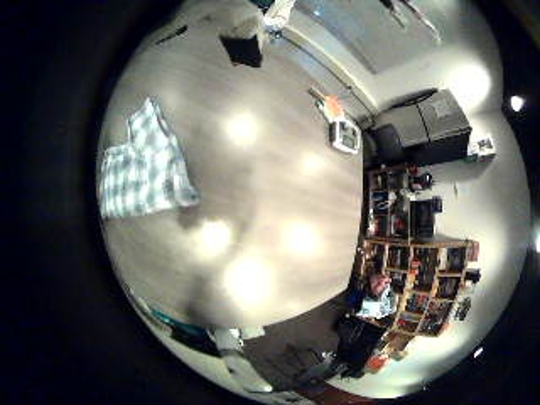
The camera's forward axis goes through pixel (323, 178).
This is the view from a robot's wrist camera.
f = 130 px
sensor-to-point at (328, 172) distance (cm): 52.2
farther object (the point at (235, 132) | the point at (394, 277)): point at (394, 277)
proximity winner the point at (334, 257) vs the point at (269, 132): point at (269, 132)
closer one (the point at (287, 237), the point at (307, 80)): point at (287, 237)
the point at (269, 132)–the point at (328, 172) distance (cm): 27.4
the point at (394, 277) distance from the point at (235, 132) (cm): 228.4
